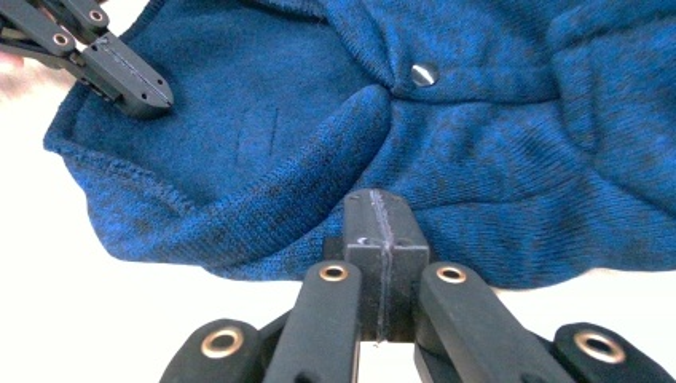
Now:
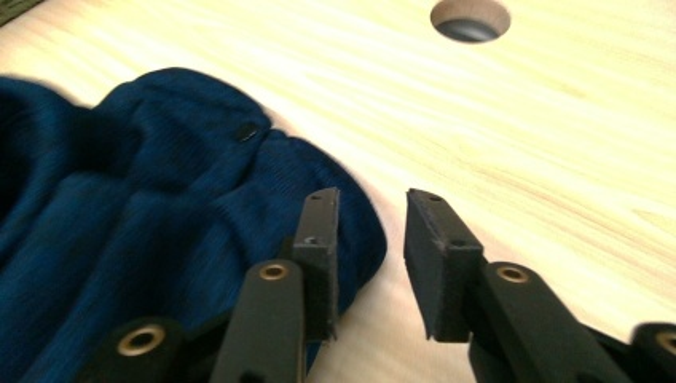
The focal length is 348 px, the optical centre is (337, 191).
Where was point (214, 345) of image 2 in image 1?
on the gripper
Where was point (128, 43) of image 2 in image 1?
out of view
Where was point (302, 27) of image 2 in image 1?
out of view
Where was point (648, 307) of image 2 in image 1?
out of view
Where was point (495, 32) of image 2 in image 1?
out of view
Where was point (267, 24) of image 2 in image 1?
out of view
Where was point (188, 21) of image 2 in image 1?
out of view
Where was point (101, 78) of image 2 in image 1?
out of view
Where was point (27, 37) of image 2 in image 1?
out of view
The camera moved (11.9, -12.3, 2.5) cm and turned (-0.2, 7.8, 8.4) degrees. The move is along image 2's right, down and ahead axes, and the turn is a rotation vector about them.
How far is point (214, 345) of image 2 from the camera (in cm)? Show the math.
Match in image 1: it moves with the camera, so can't triangulate
Estimated depth ≈ 6.1 cm
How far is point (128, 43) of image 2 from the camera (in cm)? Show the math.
Match in image 1: out of view, so can't triangulate
Estimated depth ≈ 24.4 cm
